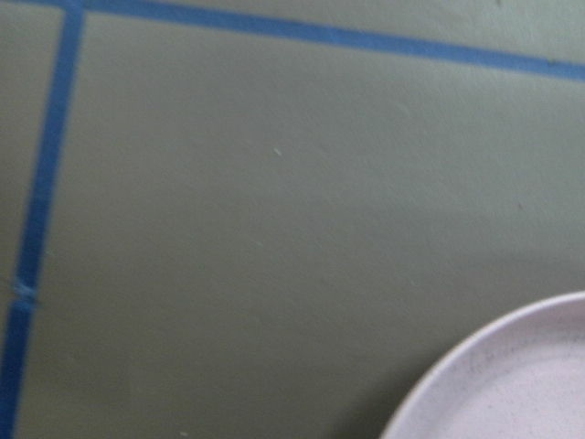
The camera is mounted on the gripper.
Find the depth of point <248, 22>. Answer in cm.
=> Roughly 20cm.
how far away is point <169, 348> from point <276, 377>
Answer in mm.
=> 47mm
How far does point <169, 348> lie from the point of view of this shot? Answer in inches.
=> Its depth is about 7in.
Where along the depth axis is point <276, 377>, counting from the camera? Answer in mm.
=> Close to 183mm.
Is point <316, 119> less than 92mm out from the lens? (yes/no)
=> No
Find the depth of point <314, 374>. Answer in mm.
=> Looks like 185mm.
